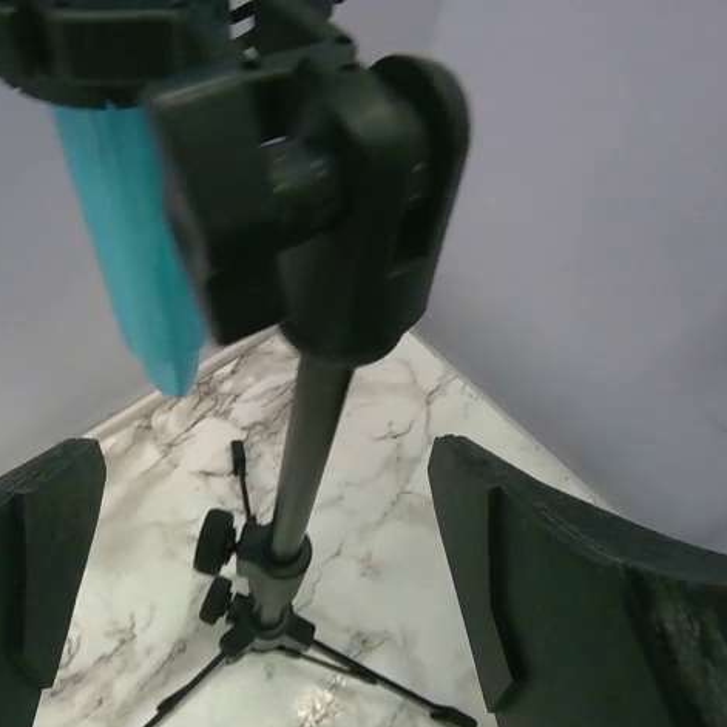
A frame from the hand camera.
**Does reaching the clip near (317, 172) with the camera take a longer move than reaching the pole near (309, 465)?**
no

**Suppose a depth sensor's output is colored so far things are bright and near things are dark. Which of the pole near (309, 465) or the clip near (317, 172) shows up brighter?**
the pole

